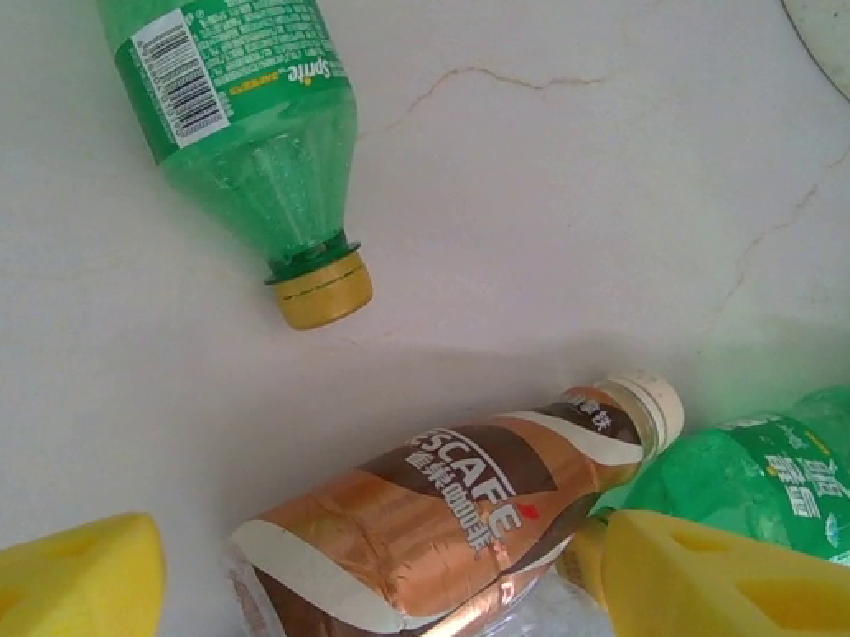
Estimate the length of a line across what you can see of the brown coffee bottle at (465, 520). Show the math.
Actual size ≈ 5.3 cm
Opposite edges: (422, 433), (508, 607)
Apparent size = √((508 - 422)² + (607 - 433)²) = 194 px
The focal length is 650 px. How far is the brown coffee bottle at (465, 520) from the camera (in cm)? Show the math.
Depth = focal length · actual size / apparent size = 650 · 5.3 / 194 = 17.8 cm
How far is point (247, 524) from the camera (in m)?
0.174
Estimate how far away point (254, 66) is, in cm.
16.3
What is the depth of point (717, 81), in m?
0.287
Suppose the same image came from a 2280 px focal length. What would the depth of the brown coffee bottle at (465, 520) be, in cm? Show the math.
Depth = focal length · actual size / apparent size = 2280 · 5.3 / 194 = 62.3 cm
